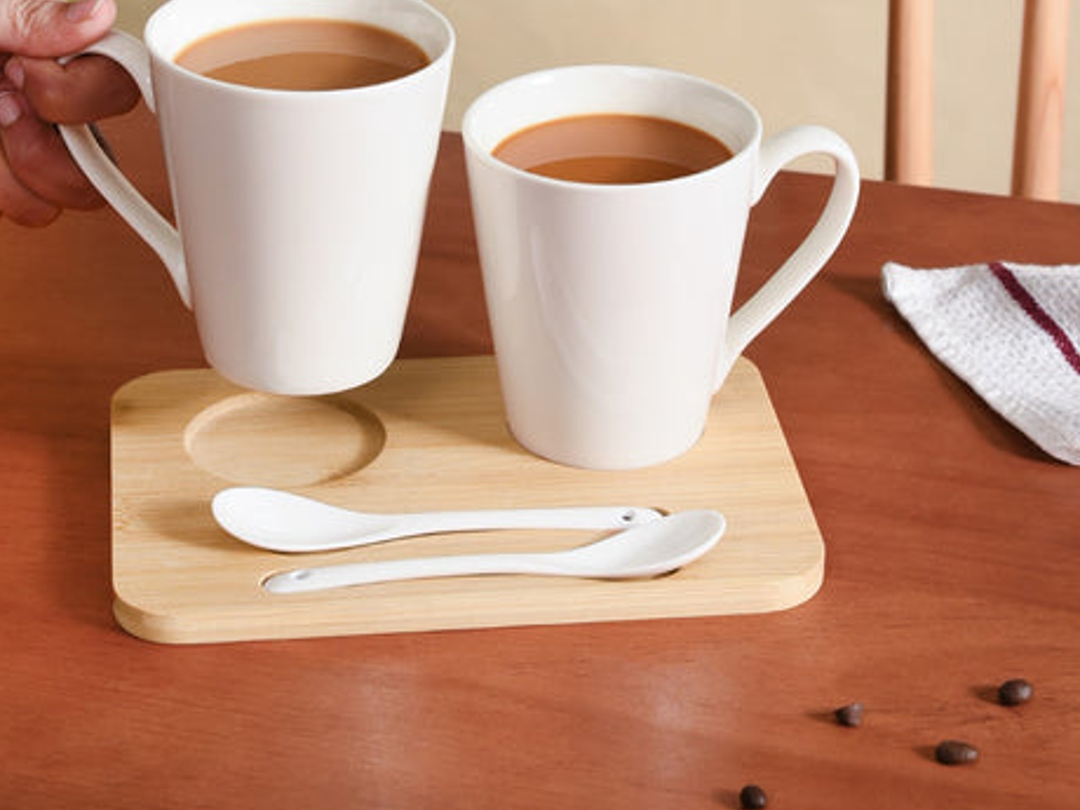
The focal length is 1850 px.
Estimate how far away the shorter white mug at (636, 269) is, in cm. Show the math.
Edges: (644, 67), (644, 469)
True size parallel to the image plane: about 16.5 cm
Size in the image = 469 - 67 = 402 px
Distance from the camera = focal length * true size / size in the image = 1850 * 16.5 / 402 = 75.9 cm
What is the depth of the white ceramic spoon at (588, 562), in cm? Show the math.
Edges: (273, 594), (724, 528)
True size parallel to the image plane: about 17.9 cm
Size in the image = sqrt((724 - 273)^2 + (594 - 528)^2) = 456 px
Distance from the camera = focal length * true size / size in the image = 1850 * 17.9 / 456 = 72.6 cm
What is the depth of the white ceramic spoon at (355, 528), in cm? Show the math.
Edges: (216, 494), (658, 517)
True size parallel to the image plane: about 18.0 cm
Size in the image = sqrt((658 - 216)^2 + (517 - 494)^2) = 443 px
Distance from the camera = focal length * true size / size in the image = 1850 * 18.0 / 443 = 75.2 cm
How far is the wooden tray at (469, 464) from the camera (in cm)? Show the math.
Edges: (111, 513), (801, 478)
True size parallel to the image plane: about 29.2 cm
Size in the image = sqrt((801 - 111)^2 + (513 - 478)^2) = 691 px
Distance from the camera = focal length * true size / size in the image = 1850 * 29.2 / 691 = 78.2 cm
